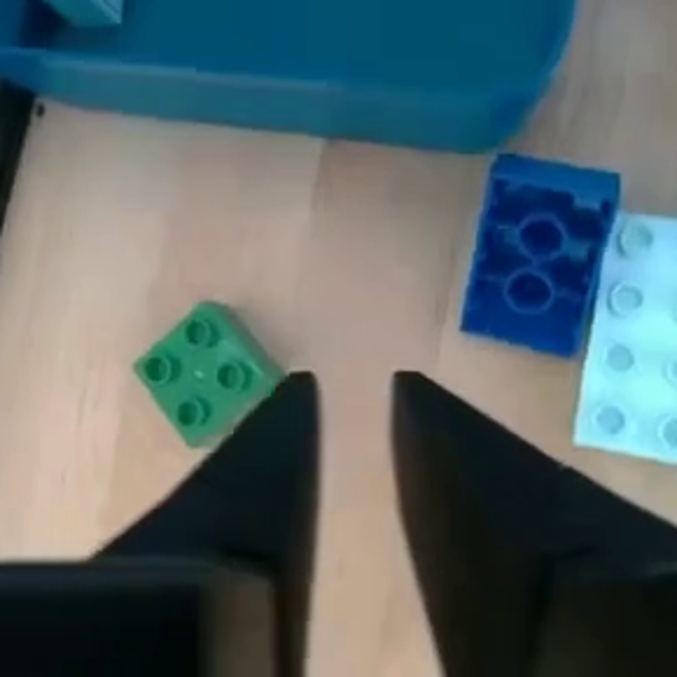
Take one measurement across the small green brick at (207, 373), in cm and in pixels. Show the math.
Real span ≈ 3.4 cm
Edge pixels: (164, 412), (251, 334)
Span in the image = √((251 − 164)² + (412 − 334)²) = 117 px
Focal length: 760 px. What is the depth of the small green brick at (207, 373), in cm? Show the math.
Depth = focal length × real span ÷ span in the image = 760 × 3.4 ÷ 117 = 22.1 cm
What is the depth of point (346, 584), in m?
0.220
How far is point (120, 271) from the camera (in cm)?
25.8
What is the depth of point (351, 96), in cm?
18.5
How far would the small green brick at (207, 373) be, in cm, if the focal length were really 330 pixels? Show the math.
Depth = focal length × real span ÷ span in the image = 330 × 3.4 ÷ 117 = 9.6 cm
